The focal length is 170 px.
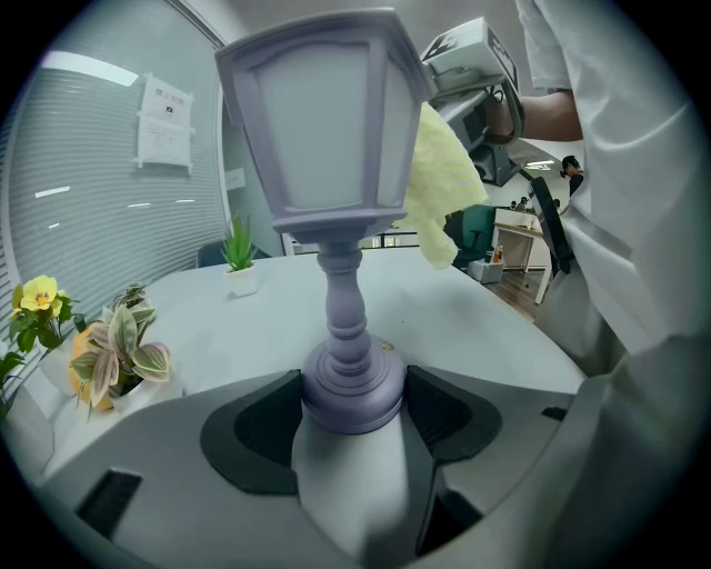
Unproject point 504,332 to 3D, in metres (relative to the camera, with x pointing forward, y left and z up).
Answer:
(0.144, -0.164, -0.052)

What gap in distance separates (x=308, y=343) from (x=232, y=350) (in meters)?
0.083

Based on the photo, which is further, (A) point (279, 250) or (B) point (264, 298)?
(A) point (279, 250)

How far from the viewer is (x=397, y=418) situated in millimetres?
89

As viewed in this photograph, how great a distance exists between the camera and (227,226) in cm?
92.7

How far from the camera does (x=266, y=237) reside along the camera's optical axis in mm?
1854

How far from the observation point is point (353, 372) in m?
0.087

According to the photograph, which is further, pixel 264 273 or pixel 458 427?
pixel 264 273

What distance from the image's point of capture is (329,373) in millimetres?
90

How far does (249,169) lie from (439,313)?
2278mm

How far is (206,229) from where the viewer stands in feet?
2.461

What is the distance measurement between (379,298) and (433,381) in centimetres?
16.8

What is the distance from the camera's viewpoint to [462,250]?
5.470 feet

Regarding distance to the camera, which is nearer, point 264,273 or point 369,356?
point 369,356

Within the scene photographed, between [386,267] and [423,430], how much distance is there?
0.302 m

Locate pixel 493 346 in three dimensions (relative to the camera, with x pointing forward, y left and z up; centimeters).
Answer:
(13.1, -13.6, -5.9)

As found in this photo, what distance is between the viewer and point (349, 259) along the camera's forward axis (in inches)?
2.49

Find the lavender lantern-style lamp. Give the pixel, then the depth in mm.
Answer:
[334, 167], 38 mm
